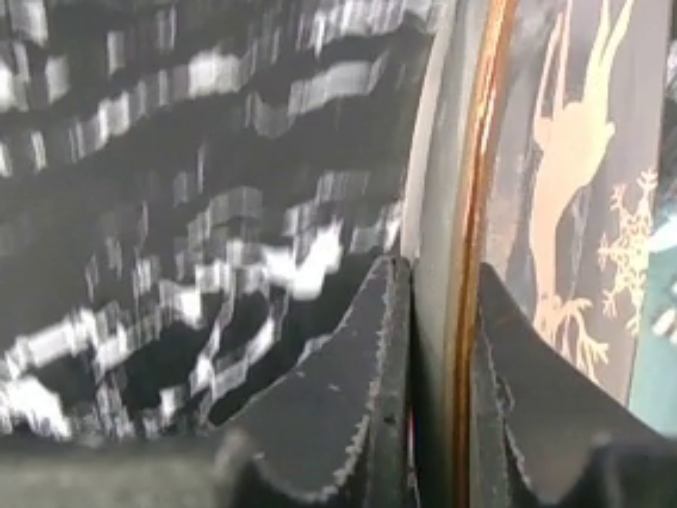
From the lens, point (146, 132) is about 19.7 in away.
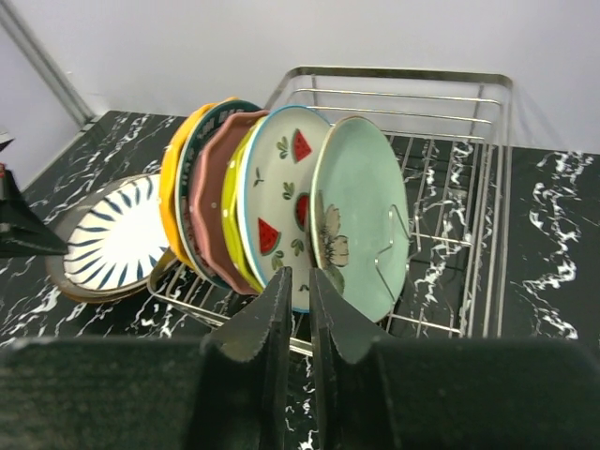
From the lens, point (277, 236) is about 13.6 in away.
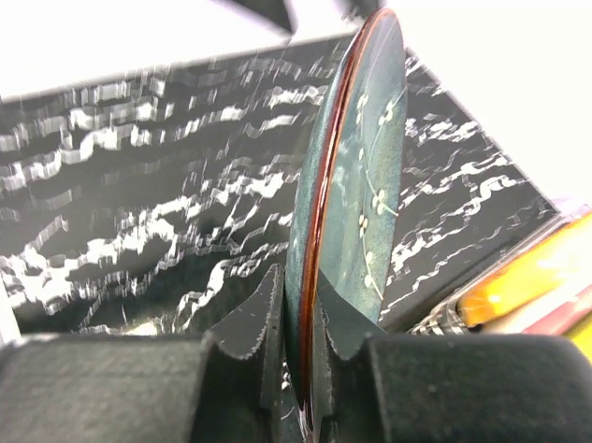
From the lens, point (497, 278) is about 12.4 in away.
